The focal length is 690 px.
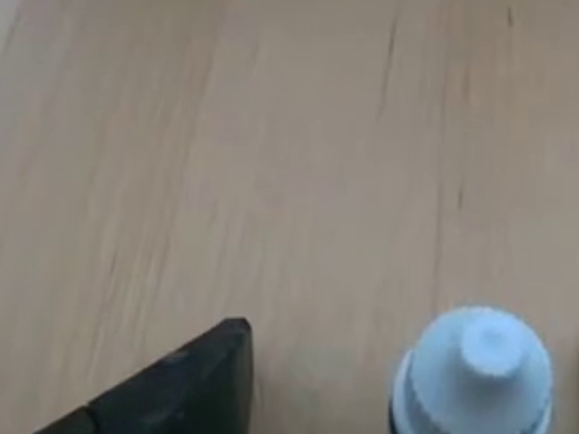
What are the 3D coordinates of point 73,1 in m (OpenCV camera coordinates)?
(-0.040, -0.041, 0.137)

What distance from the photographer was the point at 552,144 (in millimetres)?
106

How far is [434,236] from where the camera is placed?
102mm

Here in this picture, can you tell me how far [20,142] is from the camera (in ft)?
0.39

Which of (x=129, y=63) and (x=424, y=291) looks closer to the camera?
(x=424, y=291)

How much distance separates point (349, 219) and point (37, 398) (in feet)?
0.17

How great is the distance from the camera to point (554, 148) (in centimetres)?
10.6

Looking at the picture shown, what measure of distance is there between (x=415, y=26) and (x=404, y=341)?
0.06 m

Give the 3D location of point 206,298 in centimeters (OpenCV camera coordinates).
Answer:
(-1.2, 1.2, 10.2)

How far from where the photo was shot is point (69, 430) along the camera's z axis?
71 millimetres

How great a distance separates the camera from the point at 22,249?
0.360 ft

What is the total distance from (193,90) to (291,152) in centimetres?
2.1

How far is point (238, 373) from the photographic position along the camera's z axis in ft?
0.29

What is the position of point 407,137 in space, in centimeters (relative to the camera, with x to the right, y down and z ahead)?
(1.9, -1.3, 11.1)

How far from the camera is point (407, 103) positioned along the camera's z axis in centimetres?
11.3

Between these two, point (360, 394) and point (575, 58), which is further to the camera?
point (575, 58)

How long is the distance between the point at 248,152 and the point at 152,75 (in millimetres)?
24

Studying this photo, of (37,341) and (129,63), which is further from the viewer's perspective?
(129,63)

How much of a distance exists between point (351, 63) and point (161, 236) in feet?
0.14

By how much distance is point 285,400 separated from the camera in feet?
0.31

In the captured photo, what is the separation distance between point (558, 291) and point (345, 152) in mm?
39
